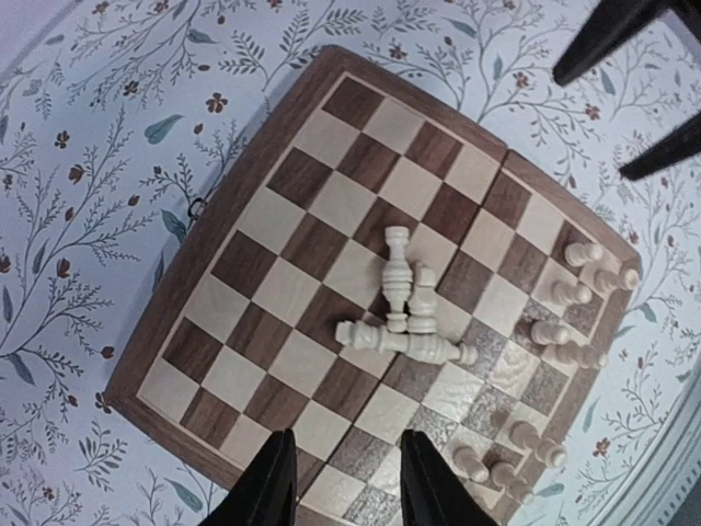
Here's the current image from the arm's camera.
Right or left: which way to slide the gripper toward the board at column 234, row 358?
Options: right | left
left
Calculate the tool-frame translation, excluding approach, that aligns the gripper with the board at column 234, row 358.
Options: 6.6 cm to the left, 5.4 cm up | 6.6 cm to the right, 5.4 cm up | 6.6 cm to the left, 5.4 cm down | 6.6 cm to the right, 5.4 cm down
6.6 cm to the left, 5.4 cm down
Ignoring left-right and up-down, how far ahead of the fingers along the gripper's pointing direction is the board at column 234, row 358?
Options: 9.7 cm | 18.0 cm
9.7 cm
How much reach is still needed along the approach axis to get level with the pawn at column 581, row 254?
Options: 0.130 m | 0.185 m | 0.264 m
0.130 m
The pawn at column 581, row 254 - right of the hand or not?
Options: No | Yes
Yes
